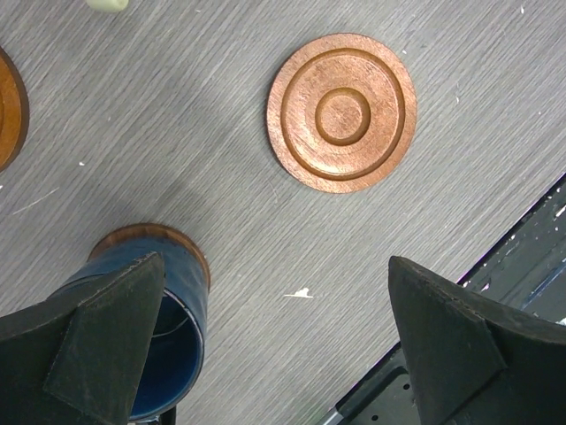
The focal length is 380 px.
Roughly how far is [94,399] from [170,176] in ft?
0.640

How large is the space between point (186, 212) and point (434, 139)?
19.7 centimetres

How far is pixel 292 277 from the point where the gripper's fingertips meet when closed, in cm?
15.9

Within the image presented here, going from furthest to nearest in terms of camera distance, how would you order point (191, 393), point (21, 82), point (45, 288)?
point (191, 393) → point (45, 288) → point (21, 82)

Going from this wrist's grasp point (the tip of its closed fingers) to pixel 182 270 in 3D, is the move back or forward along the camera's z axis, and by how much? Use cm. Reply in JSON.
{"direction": "forward", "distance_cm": 8.3}

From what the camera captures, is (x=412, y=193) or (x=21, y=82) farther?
(x=412, y=193)

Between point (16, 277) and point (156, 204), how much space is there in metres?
0.114

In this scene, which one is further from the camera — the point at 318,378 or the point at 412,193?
the point at 318,378

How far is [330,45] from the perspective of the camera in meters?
0.256

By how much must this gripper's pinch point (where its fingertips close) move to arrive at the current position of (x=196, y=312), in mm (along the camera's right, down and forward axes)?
(-43, 35, 56)

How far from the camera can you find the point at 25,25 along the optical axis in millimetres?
236

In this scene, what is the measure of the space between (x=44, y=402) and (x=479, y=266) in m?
0.335

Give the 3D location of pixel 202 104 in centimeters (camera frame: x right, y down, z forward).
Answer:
(-5.6, -7.5, 26.3)

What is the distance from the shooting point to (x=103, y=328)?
98mm

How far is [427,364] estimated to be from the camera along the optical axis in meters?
0.108

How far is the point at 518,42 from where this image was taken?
0.287m

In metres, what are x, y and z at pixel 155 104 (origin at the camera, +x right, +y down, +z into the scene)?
(-0.087, -0.073, 0.258)

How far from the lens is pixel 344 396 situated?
341 mm

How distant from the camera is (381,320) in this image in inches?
12.88

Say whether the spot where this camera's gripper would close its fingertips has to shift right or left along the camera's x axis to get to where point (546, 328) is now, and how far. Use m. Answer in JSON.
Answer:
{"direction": "right", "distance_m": 0.057}

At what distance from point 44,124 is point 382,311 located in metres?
0.291

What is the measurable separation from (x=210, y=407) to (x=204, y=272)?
0.426 ft

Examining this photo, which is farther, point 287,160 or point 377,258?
point 377,258

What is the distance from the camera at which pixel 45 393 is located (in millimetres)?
74

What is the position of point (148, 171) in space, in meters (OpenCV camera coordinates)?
(-0.095, -0.029, 0.268)

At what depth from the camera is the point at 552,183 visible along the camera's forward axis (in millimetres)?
320

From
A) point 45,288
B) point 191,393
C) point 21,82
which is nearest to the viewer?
point 21,82
